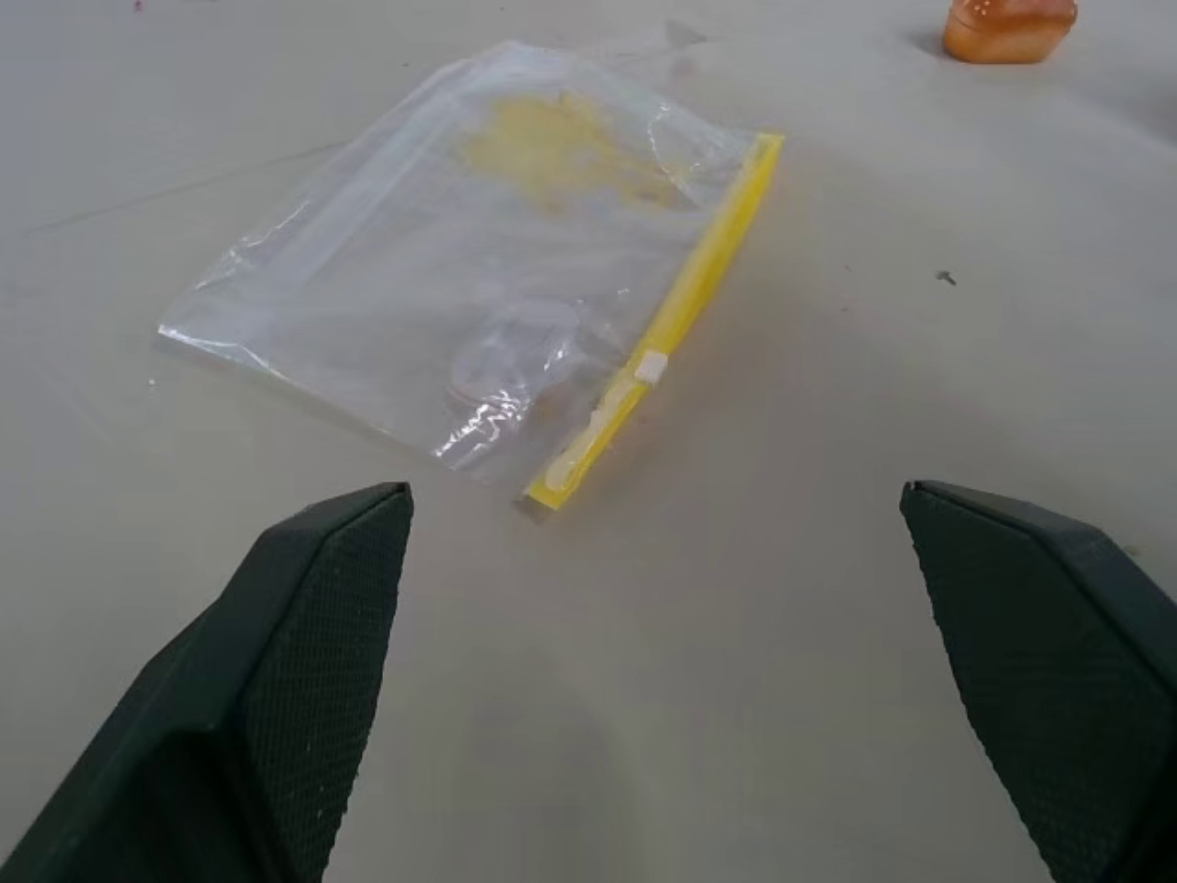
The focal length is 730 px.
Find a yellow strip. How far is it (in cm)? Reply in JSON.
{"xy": [705, 267], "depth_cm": 24.6}
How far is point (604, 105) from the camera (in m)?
0.326
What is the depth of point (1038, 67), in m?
0.425
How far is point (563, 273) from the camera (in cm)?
24.5
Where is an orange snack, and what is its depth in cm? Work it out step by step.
Position in the image: (986, 32)
Opposite edges: (946, 32), (1067, 32)
Span in the image = 1067 - 946 = 121 px
True span ≈ 7.0 cm
Depth = focal length * true span / span in the image = 730 * 7.0 / 121 = 42.2 cm
